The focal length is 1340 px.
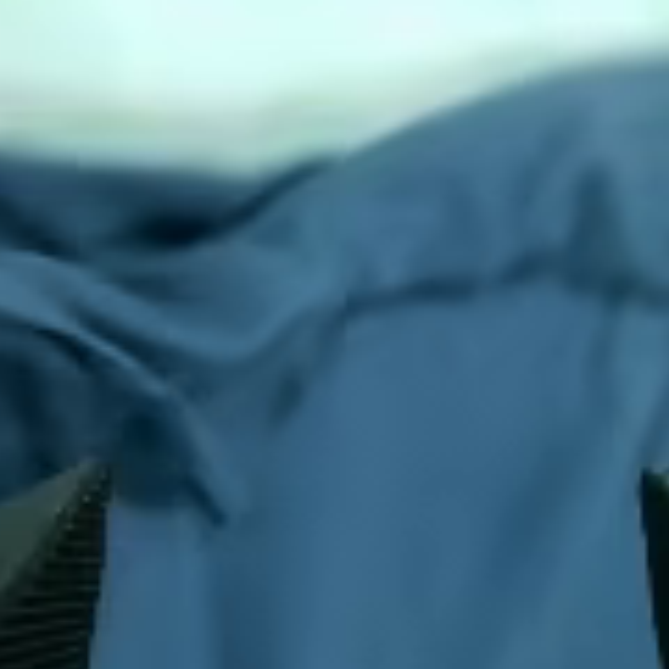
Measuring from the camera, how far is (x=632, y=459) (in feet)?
1.39

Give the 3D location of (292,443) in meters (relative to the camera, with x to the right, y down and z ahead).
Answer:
(-0.012, 0.031, 0.384)

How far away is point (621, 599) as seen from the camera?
0.41 meters

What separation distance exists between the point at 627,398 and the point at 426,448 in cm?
7.2

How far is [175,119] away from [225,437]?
0.09 meters

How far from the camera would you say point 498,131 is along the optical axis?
424 mm

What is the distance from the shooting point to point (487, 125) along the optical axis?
0.42 meters

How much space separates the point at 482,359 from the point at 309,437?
0.06 meters

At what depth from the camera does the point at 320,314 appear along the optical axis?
388 mm

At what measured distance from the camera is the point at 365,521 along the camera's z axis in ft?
1.28

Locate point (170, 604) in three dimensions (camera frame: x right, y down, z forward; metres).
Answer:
(-0.044, 0.073, 0.365)

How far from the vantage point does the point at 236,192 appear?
0.39 metres

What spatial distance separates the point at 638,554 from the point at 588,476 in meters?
0.03

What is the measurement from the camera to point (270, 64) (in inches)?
15.84

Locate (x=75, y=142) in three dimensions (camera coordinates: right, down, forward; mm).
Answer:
(-73, -54, 379)

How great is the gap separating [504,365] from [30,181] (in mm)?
151

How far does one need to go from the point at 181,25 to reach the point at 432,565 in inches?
6.91

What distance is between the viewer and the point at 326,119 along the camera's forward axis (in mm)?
406
